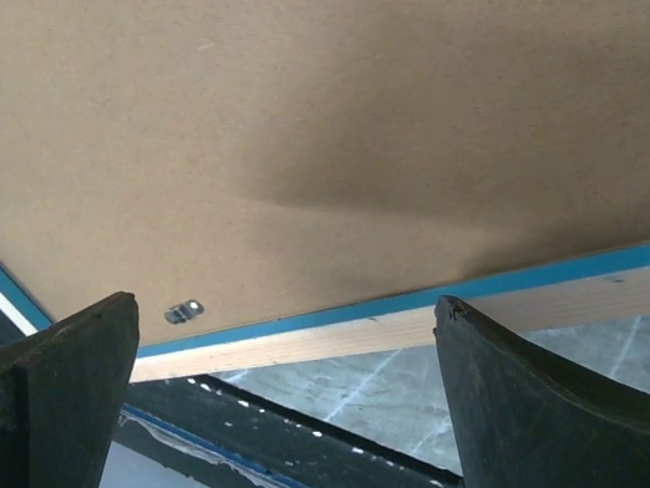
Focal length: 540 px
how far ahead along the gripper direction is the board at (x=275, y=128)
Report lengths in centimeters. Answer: around 4.3 cm
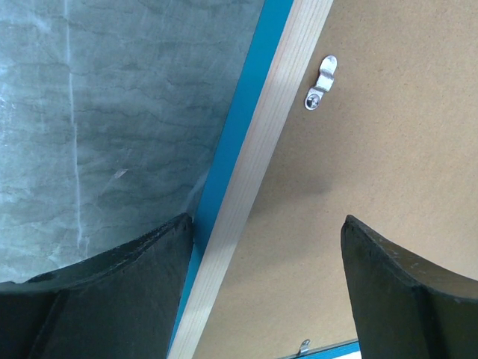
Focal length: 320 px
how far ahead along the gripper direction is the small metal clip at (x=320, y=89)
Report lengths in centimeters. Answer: around 3.7 cm
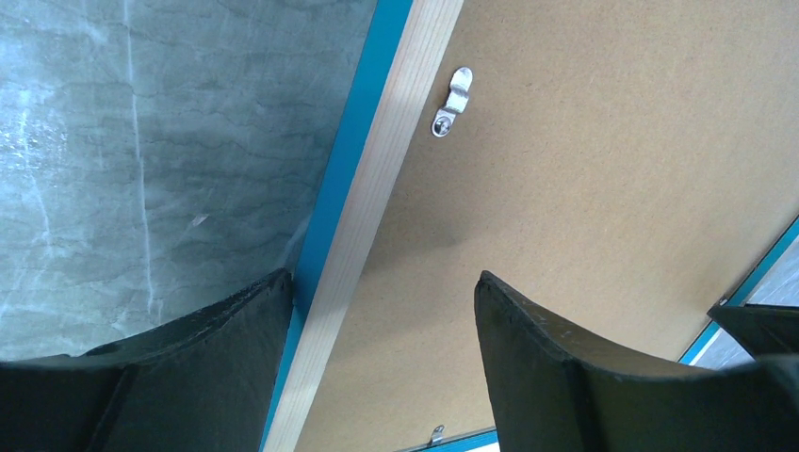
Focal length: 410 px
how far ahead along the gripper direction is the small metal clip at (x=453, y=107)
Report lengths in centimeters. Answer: around 3.7 cm
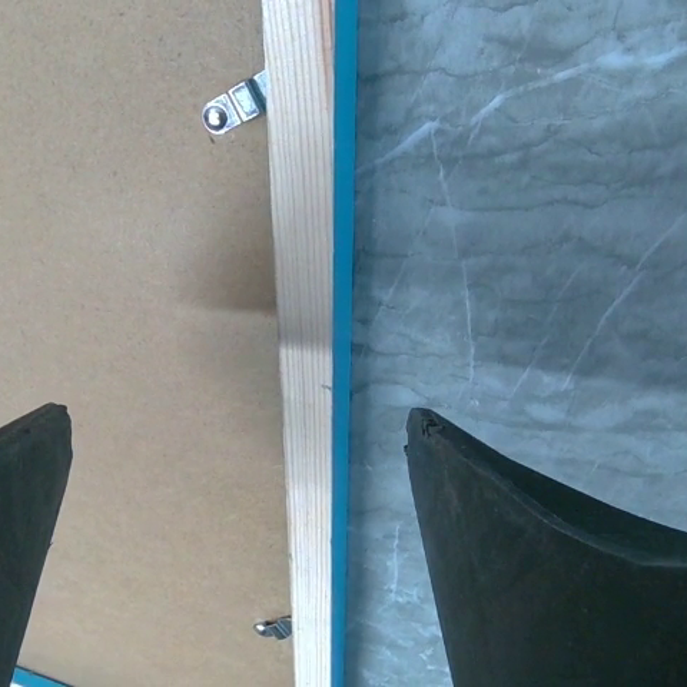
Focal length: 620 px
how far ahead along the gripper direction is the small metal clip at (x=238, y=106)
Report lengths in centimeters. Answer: around 5.6 cm
